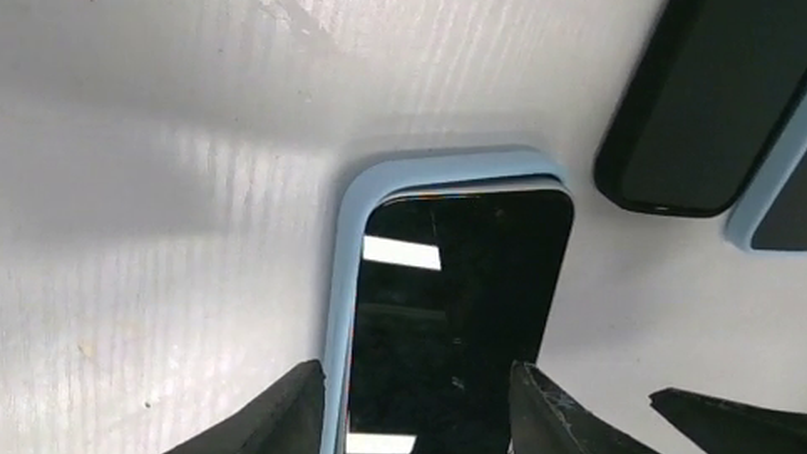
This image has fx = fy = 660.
Query: How far away does the blue phone case seen at <431, 171> sit from the point where this was shot? No need to be exact.
Result: 18 cm
